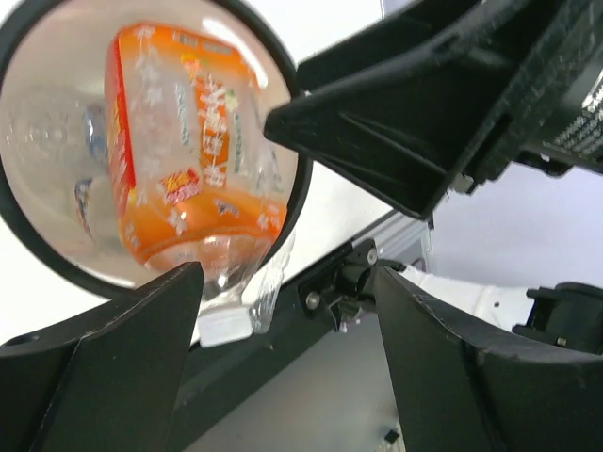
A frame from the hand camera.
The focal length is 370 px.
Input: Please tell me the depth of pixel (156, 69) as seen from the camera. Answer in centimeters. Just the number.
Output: 20.6
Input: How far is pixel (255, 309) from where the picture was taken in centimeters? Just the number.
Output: 54.1
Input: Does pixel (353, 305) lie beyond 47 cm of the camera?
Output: yes
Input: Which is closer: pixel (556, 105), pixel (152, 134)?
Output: pixel (556, 105)
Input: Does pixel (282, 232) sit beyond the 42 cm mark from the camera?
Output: no
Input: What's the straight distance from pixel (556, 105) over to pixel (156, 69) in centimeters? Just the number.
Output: 19.3
